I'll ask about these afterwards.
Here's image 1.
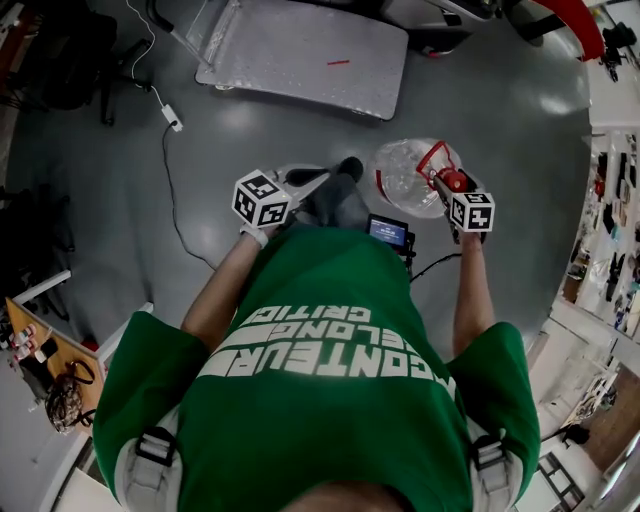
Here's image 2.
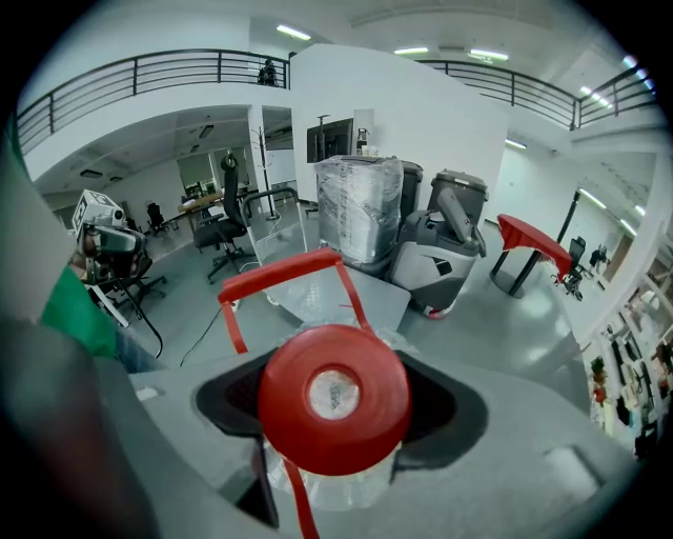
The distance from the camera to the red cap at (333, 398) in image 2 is 7.9 cm.
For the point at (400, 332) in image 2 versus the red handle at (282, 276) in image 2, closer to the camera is the red handle at (282, 276) in image 2.
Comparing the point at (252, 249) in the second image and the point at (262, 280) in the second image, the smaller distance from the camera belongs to the point at (262, 280) in the second image.
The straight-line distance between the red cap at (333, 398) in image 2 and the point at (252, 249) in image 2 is 231.5 cm.
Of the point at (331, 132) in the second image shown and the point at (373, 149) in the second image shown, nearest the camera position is the point at (373, 149) in the second image shown.
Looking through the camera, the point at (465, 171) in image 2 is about 153.2 cm away.
